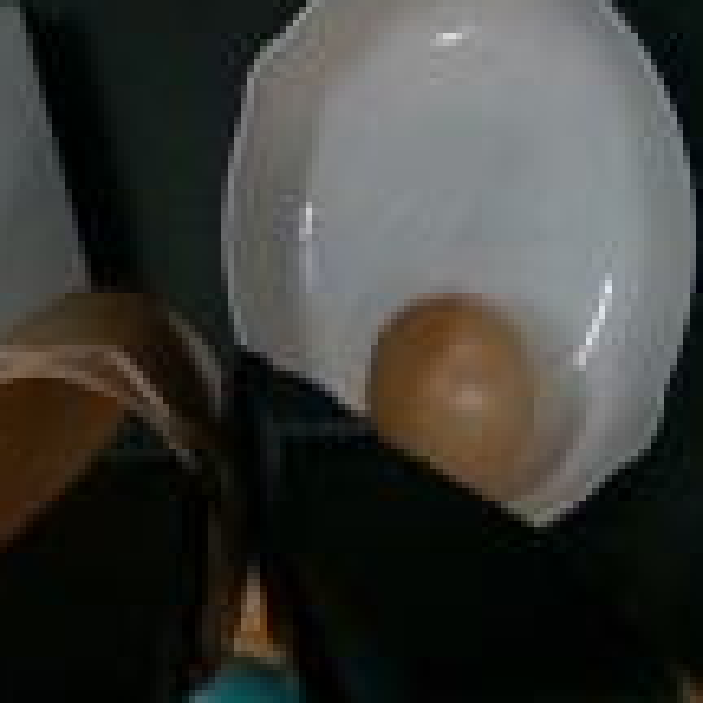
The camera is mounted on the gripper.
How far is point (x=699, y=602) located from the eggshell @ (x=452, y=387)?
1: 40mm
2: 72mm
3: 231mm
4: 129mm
2
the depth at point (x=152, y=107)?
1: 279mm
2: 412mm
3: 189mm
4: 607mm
1
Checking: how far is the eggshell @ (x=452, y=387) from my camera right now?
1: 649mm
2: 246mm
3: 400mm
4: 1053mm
2
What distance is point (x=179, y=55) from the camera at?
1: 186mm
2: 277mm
2
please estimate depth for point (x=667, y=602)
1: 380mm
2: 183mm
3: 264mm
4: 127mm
3
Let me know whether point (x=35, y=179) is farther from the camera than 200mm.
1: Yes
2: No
1
